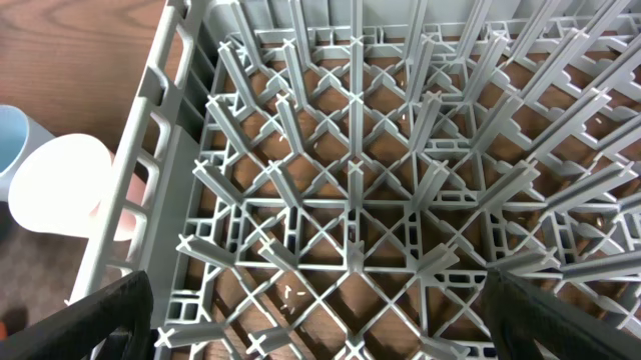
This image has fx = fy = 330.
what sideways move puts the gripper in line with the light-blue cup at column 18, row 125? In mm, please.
Left by 257 mm

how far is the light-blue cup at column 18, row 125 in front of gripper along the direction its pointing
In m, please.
About 0.196 m

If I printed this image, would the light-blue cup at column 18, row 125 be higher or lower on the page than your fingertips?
Higher

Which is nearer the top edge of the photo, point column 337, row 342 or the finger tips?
The finger tips

